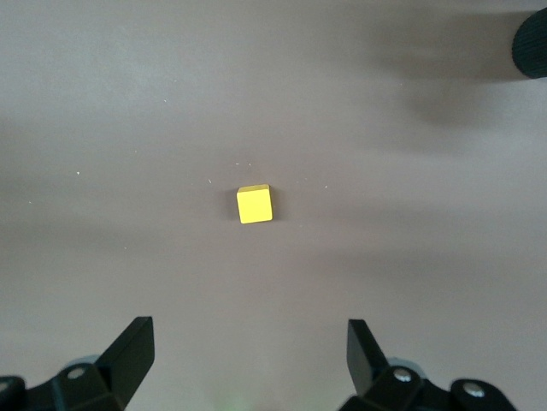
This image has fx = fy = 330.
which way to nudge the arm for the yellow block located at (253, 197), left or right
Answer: Left.
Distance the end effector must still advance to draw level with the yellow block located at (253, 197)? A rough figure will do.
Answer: About 0.35 meters.
